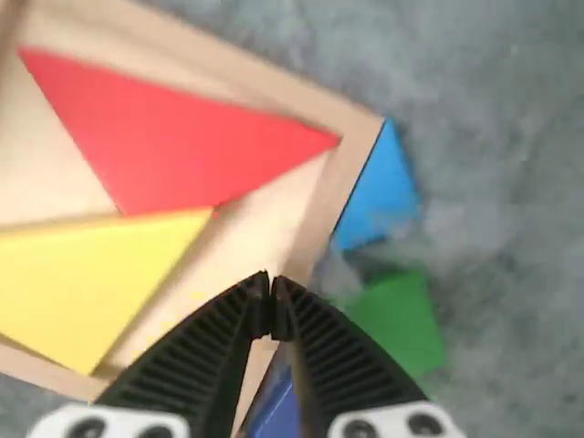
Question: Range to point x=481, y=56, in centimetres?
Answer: Point x=481, y=56 sits about 13.4 cm away.

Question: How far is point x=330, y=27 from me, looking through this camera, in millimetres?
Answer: The camera is 131 mm from point x=330, y=27.

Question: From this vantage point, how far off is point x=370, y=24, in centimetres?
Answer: Its depth is about 13.1 cm.

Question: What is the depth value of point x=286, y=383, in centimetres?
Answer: Maybe 14.1 cm.

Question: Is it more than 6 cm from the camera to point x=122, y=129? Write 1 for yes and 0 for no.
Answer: 1

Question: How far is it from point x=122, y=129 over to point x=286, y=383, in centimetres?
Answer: About 9.8 cm apart.

